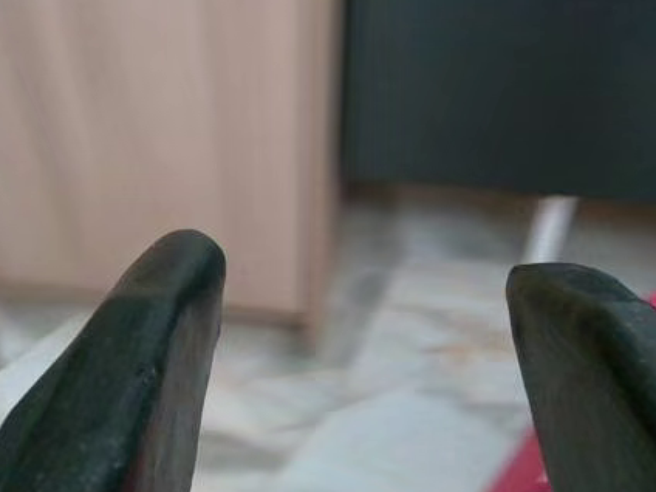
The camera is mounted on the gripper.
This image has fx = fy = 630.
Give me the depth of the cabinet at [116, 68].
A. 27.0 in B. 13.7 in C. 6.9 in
A
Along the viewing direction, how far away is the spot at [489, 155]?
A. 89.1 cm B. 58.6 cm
A
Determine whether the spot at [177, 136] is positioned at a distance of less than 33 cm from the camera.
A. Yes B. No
B
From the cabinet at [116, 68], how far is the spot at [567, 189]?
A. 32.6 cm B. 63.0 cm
B
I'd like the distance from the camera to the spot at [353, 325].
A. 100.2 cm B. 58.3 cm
A
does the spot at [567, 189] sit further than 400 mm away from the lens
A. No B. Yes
B
